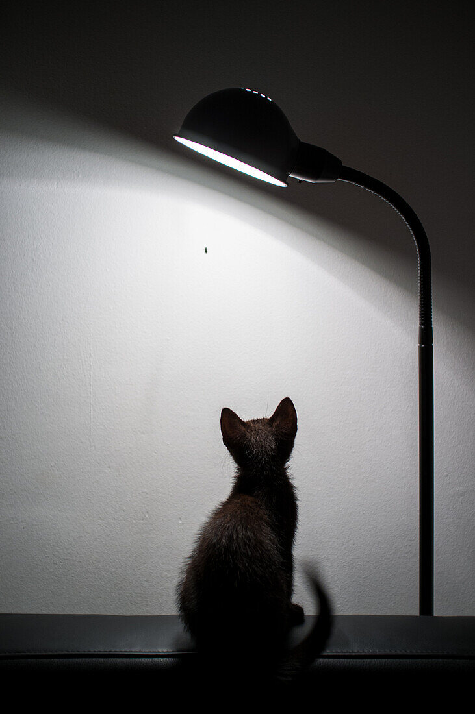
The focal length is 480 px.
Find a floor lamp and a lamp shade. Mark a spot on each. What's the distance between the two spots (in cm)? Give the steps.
Floor lamp: pixel (281, 158), depth ~ 55.8 cm
Lamp shade: pixel (254, 138), depth ~ 55.1 cm
Offset in the image plane ~ 3.8 cm
Depth offset = 55.8 - 55.1 = 0.7 cm
Total distance = sqrt(offset in the image plane**2 + depth offset**2) = sqrt(3.8**2 + 0.7**2) = 3.9 cm
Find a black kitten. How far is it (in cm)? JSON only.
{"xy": [251, 553], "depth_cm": 56.8}
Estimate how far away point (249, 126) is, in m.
0.55
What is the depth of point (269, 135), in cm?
55.2
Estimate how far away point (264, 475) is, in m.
0.66
